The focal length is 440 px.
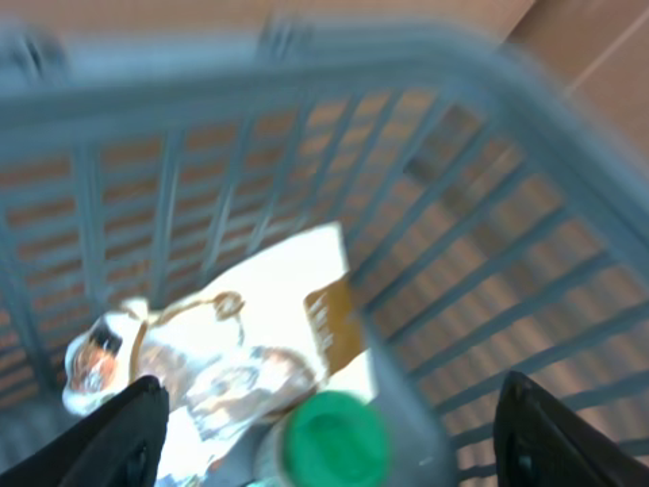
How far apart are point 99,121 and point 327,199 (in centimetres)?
18.7

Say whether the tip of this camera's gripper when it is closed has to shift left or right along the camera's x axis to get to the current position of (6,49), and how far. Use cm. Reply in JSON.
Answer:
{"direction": "left", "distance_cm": 9.2}

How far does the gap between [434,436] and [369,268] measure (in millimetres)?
159

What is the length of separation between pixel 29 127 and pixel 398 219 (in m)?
0.27

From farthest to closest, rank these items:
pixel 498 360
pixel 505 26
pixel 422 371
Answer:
pixel 505 26
pixel 422 371
pixel 498 360

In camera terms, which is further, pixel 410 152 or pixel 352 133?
pixel 410 152

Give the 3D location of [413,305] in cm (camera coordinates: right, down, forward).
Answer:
(7.6, 5.3, 38.1)

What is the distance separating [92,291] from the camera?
0.24 m

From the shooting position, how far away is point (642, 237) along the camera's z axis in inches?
9.75

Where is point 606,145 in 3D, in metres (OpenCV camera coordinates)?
(0.164, -0.057, 0.256)

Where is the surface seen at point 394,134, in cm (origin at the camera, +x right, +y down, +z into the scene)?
(4.7, -7.4, 29.9)

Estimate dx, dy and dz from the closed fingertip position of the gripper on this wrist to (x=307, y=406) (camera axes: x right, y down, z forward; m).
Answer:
(-0.008, 0.069, 0.182)

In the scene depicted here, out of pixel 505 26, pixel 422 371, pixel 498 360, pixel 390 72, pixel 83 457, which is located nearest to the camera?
pixel 83 457

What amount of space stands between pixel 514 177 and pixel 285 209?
0.15 meters

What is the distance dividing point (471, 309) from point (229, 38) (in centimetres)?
26.0

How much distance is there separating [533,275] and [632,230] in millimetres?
65

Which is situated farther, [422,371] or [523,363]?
[422,371]

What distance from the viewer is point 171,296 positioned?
0.976ft

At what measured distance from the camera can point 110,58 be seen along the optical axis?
0.15 metres

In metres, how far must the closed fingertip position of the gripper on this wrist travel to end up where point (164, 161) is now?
0.14

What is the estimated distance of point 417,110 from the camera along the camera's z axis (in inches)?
11.44

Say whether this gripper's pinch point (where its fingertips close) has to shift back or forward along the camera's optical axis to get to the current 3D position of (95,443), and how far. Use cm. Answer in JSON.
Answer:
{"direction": "back", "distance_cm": 2.8}

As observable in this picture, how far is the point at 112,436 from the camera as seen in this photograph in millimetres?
72

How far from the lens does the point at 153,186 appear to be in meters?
0.20

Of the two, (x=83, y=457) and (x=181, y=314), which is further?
(x=181, y=314)

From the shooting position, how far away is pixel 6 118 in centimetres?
13.8

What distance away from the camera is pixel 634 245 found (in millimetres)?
251
